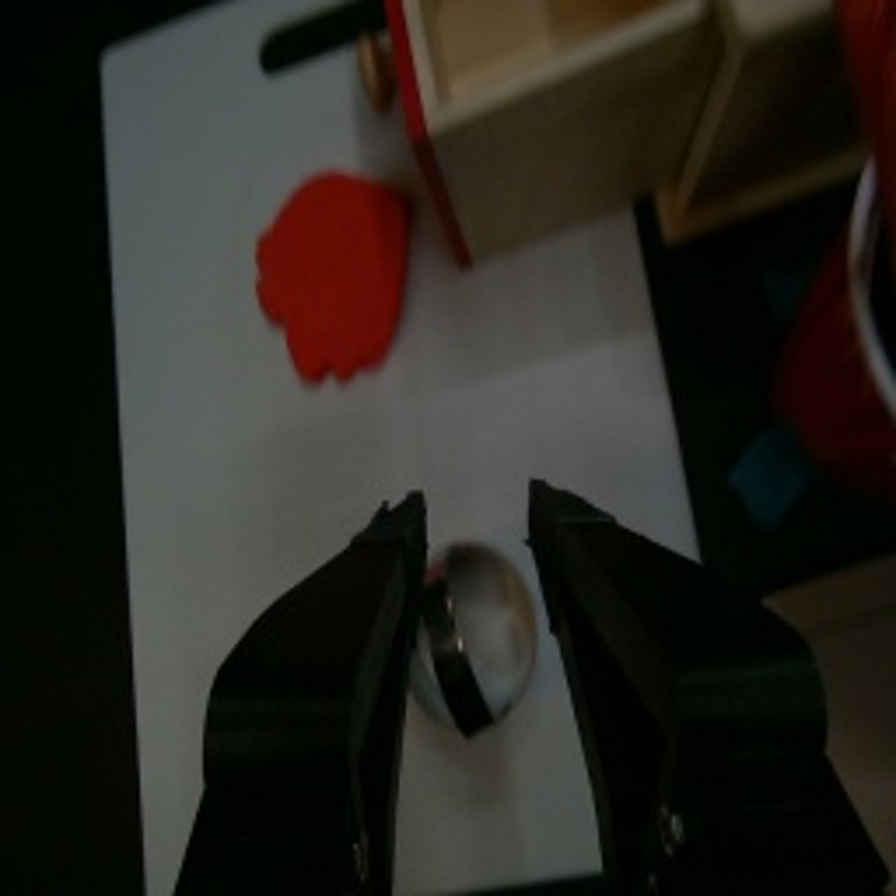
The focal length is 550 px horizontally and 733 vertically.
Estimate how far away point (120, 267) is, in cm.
29.1
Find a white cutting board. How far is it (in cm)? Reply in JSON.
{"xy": [211, 526], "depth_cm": 26.1}
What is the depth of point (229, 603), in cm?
25.5
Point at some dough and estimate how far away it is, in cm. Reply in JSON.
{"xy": [344, 271], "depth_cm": 26.2}
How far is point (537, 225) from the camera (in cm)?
23.9
